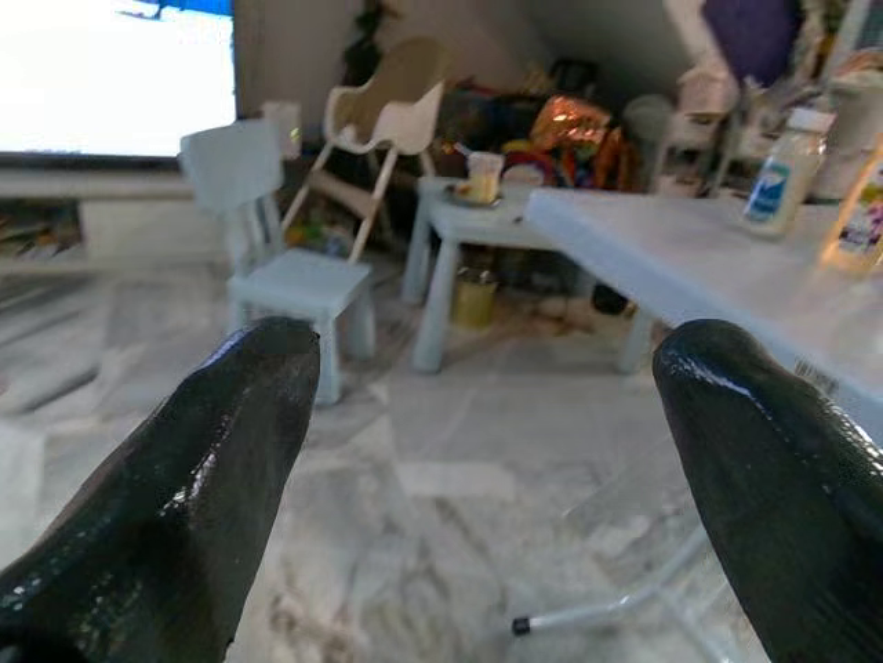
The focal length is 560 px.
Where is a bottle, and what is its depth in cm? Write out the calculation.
Pixel: (792, 165)
Edge pixels: (766, 162), (811, 182)
Apparent span = sqrt((811 - 766)^2 + (182 - 162)^2) = 49 px
Actual span: about 5.1 cm
Distance = focal length * actual span / apparent span = 560 * 5.1 / 49 = 58.3 cm
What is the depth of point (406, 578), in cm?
104.2
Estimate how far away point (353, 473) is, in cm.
125.6
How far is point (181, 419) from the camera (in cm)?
6.7
